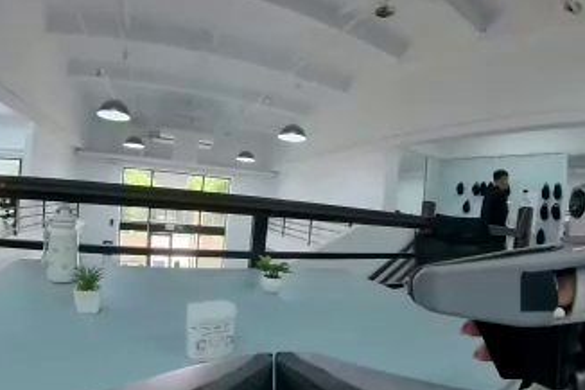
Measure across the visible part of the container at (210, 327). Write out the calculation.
Actual size ≈ 6.8 cm
Opposite edges: (187, 331), (234, 331)
Size in pixels = 234 - 187 = 47 px
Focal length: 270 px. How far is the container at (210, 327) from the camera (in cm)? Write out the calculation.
Depth = focal length · actual size / size in pixels = 270 · 6.8 / 47 = 39.1 cm
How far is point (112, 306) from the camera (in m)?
0.506
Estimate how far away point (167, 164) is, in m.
5.891
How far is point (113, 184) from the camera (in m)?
0.870
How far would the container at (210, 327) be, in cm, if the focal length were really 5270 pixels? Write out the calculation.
Depth = focal length · actual size / size in pixels = 5270 · 6.8 / 47 = 762.5 cm
